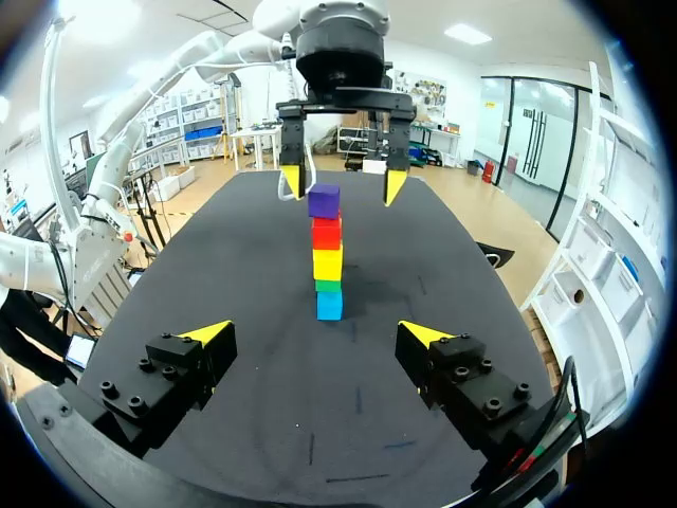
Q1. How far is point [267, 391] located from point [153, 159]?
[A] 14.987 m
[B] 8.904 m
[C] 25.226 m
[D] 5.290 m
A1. D

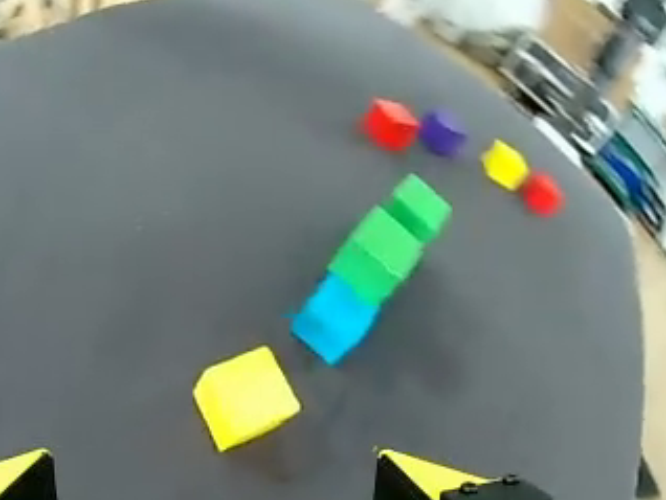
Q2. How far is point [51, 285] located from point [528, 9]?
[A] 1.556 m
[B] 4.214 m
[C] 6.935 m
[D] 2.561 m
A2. B

